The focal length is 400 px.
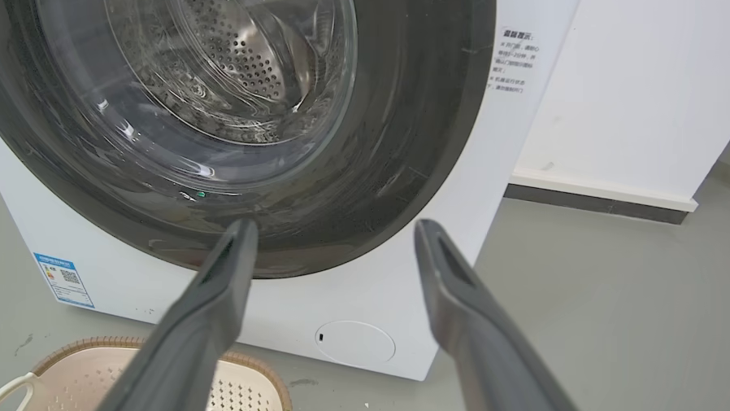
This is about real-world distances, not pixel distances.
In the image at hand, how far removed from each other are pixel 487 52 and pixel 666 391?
0.71m

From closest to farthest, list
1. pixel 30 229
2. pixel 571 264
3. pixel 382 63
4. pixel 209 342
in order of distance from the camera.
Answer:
pixel 209 342 → pixel 382 63 → pixel 30 229 → pixel 571 264

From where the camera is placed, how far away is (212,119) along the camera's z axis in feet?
1.42

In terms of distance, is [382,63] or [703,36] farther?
[703,36]

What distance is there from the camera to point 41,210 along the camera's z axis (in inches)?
19.21

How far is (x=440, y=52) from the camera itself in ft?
0.94

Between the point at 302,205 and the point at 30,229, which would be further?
the point at 30,229

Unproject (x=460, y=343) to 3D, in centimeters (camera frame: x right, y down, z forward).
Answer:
(1.9, 2.7, 8.1)

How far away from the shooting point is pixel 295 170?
397 mm

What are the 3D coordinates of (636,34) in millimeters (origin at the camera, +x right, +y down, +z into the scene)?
(537, -339, 823)

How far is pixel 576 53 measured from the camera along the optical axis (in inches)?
33.78

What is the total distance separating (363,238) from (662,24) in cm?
81.1

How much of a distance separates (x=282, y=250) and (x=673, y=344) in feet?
2.52

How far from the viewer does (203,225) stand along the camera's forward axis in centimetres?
42.1

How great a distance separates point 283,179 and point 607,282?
786 mm

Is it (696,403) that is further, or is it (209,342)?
(696,403)

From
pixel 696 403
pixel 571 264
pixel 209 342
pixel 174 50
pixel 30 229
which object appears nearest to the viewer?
pixel 209 342

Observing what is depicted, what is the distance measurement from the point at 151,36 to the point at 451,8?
0.997 feet

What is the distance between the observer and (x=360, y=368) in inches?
24.12

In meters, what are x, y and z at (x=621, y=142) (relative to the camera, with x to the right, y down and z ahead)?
(0.588, -0.145, 0.963)

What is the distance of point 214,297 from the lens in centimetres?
8.2

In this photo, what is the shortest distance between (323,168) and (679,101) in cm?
89.5

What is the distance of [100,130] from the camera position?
395mm
